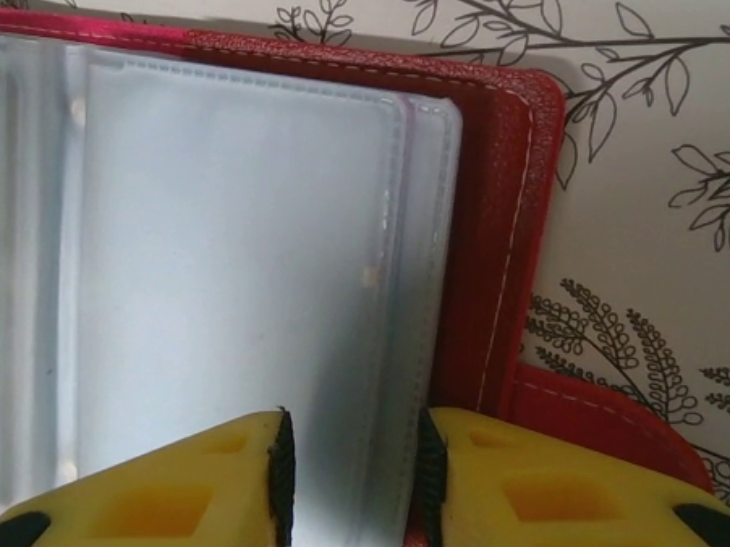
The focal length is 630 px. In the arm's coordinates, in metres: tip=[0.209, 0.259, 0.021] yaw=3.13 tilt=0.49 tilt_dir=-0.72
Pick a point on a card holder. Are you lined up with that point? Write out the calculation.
Card holder: pixel (180, 246)
Spot straight below the gripper: (361, 432)
Error right in the picture ≈ -0.029 m
Error up in the picture ≈ 0.027 m
Picture right, in the arm's axes = (cos(yaw), sin(yaw)) = (cos(3.13), sin(3.13)) = (-1.000, 0.012)
Picture up, in the arm's axes = (-sin(yaw), cos(yaw)) = (-0.012, -1.000)
Move = error right × picture right + error up × picture up = -0.029 × (-1.000, 0.012) + 0.027 × (-0.012, -1.000) = (0.029, -0.027) m
Target = tip + move = (0.209, 0.259) + (0.029, -0.027) = (0.238, 0.232) m
Distance to move = √(0.029² + (-0.027)²) = 0.040 m
Lined up (within 0.02 m)? 0.040 ≥ 0.02, so no
